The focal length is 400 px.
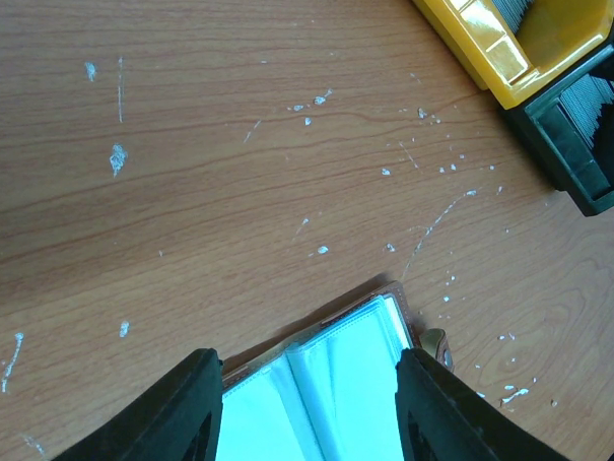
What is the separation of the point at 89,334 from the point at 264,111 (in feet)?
0.431

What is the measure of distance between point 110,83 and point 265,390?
0.150 metres

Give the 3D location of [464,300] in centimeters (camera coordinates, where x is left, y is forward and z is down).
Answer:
(-10.6, 26.9, 4.7)

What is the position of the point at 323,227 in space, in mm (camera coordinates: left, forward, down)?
(-9, 217, -1)

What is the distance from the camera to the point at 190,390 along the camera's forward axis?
75 millimetres

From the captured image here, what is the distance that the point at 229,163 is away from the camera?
7.58 inches

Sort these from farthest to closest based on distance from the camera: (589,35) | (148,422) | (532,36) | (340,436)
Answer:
(532,36) → (589,35) → (340,436) → (148,422)

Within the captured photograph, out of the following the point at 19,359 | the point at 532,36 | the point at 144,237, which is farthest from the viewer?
the point at 532,36

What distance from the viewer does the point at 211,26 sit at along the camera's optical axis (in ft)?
0.641

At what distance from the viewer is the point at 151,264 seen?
16.9 cm

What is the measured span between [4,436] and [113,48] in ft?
0.515

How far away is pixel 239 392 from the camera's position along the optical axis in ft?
0.556

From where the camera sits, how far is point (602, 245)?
0.379 meters

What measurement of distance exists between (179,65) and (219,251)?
0.294 ft

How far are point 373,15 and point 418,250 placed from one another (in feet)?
0.505

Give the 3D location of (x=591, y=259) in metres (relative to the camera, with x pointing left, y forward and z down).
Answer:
(-0.261, 0.365, 0.027)

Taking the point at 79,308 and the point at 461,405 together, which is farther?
the point at 79,308

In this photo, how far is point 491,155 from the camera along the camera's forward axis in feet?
0.994

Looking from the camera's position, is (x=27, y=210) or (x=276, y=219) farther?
(x=276, y=219)

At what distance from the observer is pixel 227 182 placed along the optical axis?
19.1 cm

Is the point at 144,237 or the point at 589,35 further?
the point at 589,35

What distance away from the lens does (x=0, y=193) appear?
0.474 ft

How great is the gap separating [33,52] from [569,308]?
403mm
